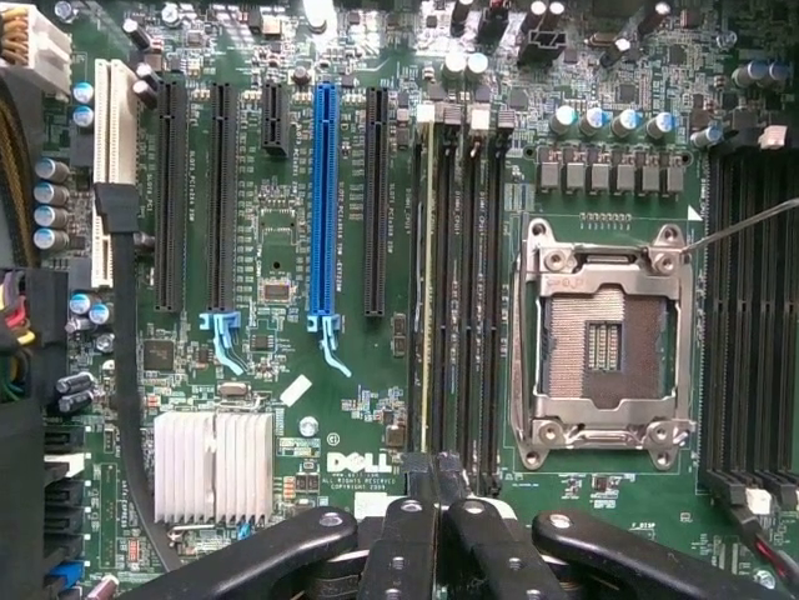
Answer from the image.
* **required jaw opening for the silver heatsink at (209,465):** 4.5 centimetres
